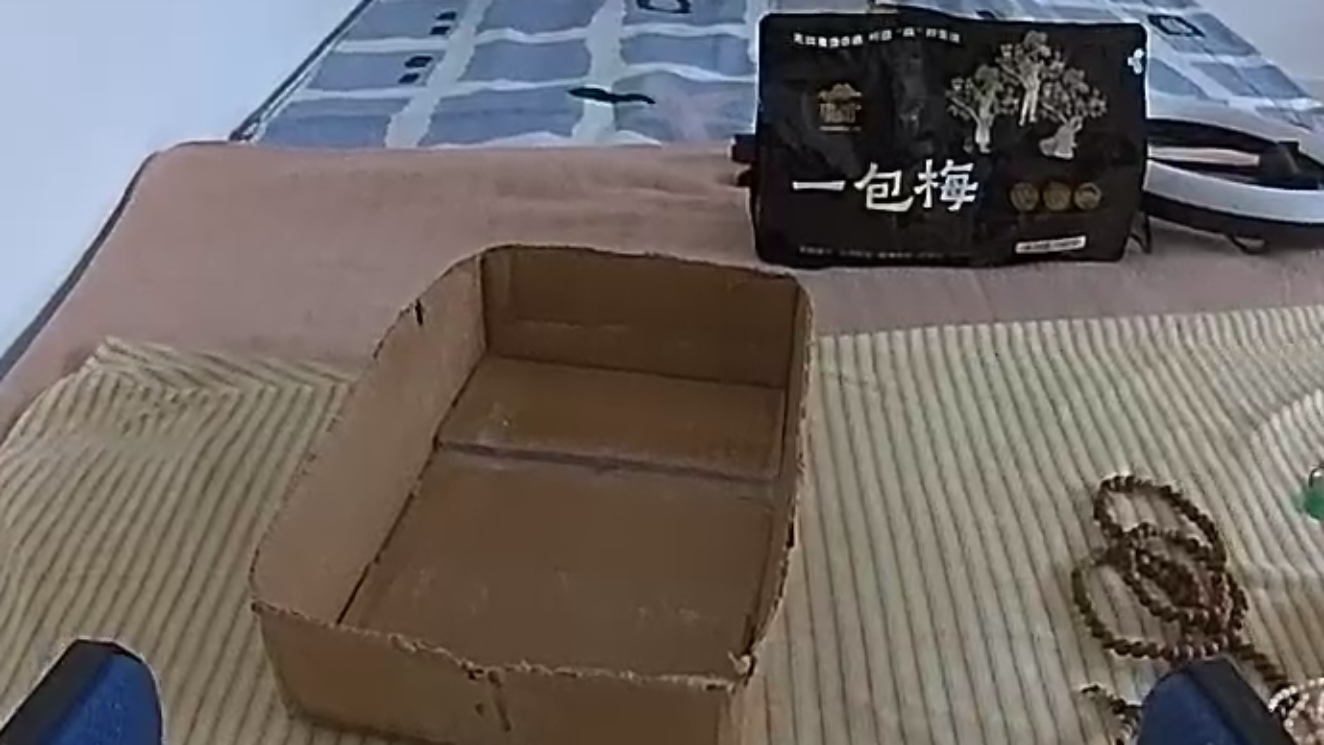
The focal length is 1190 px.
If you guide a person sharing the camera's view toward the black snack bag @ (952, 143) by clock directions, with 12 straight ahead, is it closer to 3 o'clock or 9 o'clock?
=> 3 o'clock
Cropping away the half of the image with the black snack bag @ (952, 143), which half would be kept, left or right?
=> Left
